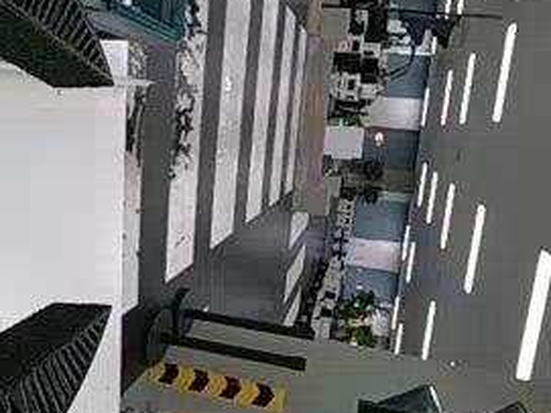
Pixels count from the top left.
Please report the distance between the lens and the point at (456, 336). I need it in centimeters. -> It's 652.1 cm away.
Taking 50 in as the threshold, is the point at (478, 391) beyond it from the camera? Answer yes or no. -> Yes
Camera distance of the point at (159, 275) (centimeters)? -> Estimated at 253.3 cm.
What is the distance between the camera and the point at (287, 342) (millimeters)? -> Around 3097 mm.
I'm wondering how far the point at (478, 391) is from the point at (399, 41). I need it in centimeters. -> Somewhere around 1019.6 cm.
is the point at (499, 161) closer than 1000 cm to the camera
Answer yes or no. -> Yes
